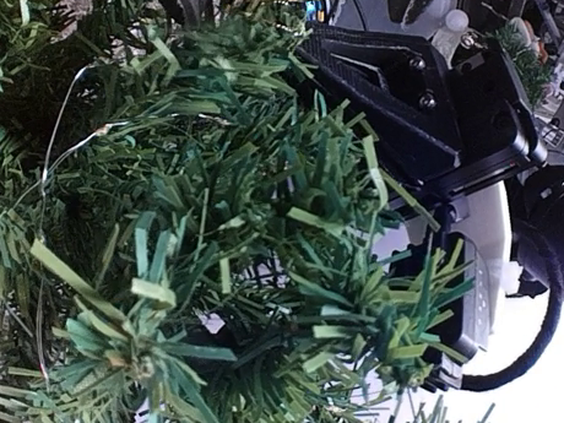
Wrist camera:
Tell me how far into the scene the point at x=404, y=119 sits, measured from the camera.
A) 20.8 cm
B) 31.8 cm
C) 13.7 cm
C
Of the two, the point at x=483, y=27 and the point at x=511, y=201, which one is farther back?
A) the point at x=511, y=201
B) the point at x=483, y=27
B
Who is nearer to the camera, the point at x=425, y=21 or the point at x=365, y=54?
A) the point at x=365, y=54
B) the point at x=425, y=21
A
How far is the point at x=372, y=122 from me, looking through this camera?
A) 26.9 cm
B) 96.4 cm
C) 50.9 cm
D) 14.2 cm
D
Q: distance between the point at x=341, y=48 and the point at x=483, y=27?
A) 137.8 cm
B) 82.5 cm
B
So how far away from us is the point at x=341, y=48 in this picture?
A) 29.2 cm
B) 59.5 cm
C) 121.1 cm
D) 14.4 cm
D
